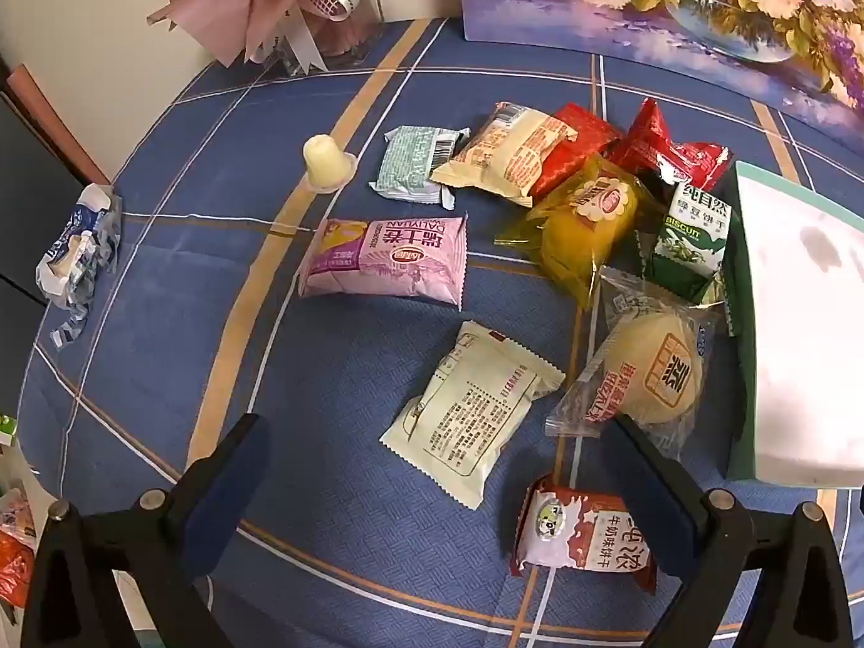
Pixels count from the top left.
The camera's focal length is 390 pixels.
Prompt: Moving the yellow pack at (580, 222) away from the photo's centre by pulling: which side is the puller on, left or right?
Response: right

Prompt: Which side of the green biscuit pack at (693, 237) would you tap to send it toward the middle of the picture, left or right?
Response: right

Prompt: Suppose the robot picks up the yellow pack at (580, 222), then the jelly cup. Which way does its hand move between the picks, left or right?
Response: left

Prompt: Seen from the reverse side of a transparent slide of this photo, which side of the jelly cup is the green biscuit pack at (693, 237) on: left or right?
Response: left

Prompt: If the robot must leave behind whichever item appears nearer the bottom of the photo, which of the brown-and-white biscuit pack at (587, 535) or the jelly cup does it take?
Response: the jelly cup

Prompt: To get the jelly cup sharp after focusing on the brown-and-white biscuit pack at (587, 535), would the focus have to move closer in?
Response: no

